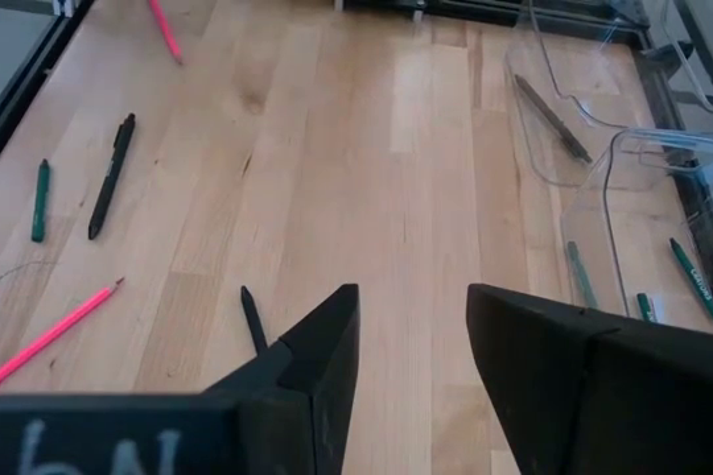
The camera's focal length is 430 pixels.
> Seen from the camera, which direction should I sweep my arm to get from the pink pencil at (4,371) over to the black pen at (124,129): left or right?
Right.
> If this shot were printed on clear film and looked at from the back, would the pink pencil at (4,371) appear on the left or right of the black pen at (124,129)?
Right.
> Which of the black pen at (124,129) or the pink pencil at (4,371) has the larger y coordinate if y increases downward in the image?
The pink pencil.
